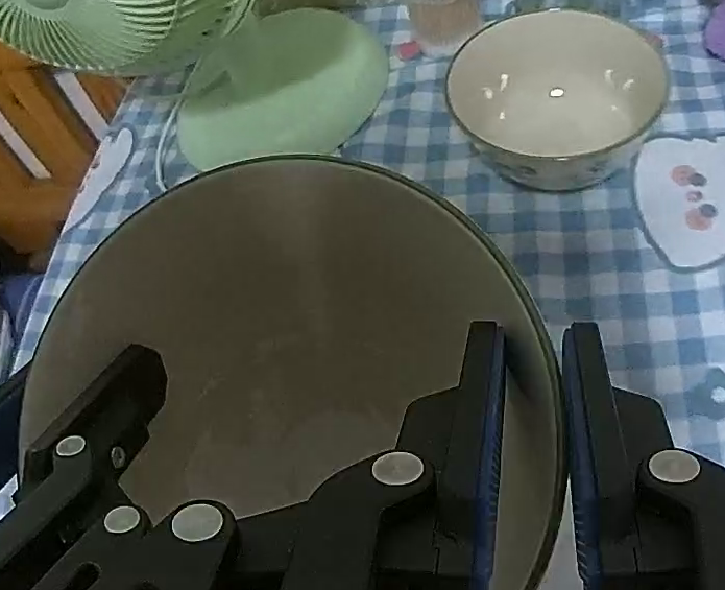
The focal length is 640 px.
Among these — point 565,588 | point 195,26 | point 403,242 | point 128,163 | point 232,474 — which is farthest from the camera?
point 128,163

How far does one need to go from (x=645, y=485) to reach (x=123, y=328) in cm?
12.9

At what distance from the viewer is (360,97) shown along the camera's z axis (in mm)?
442

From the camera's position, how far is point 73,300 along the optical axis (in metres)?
0.15

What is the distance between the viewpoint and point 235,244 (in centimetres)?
15.8

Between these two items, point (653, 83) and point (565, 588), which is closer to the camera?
point (565, 588)

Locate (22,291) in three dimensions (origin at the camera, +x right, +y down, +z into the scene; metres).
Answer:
(-0.527, 0.018, 0.891)

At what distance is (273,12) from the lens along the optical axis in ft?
1.74

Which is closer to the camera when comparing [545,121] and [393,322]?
[393,322]

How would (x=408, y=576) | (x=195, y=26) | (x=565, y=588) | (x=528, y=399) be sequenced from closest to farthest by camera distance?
(x=408, y=576) < (x=528, y=399) < (x=565, y=588) < (x=195, y=26)

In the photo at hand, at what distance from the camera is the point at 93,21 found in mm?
285

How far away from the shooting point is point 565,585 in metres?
0.27

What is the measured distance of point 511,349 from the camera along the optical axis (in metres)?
0.12

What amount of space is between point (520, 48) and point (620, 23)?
6.4 cm

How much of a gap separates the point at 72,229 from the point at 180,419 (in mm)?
362

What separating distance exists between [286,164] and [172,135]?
0.39m

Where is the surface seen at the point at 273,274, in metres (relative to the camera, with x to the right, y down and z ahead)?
(-0.022, -0.005, 0.161)

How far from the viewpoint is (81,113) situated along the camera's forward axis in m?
0.68

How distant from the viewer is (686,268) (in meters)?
0.32

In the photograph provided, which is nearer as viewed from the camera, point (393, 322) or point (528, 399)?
point (528, 399)

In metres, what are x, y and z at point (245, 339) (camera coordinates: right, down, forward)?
(-0.031, 0.012, 0.170)

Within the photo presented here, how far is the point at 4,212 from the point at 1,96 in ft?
0.90

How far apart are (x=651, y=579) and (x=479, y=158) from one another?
14.20 inches
